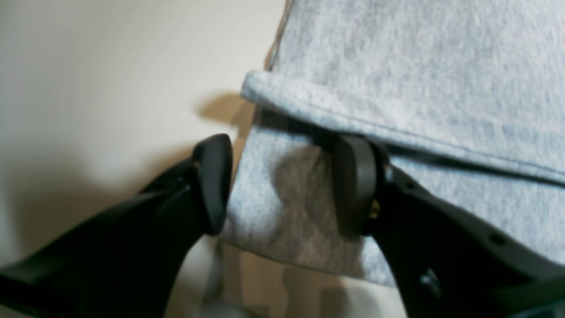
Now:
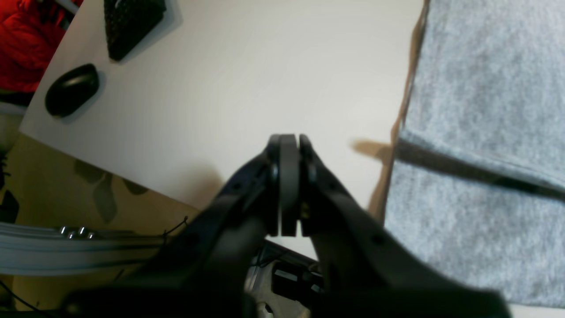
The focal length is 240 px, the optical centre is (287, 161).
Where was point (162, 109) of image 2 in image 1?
out of view
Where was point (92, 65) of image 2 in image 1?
out of view
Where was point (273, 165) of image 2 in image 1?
on the gripper
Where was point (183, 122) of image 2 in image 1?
out of view
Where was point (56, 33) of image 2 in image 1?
out of view
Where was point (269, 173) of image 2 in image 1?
on the gripper
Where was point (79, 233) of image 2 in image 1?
out of view
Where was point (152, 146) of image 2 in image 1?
out of view
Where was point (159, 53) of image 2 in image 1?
out of view
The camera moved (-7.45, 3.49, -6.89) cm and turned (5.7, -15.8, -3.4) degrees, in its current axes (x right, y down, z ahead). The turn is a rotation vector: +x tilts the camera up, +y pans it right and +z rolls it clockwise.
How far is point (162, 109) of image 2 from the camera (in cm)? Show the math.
Match in image 1: out of view, so can't triangulate
Estimated depth ~ 33.4 cm
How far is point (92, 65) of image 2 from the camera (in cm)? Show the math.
Match in image 1: out of view, so can't triangulate
Estimated depth ~ 42.5 cm
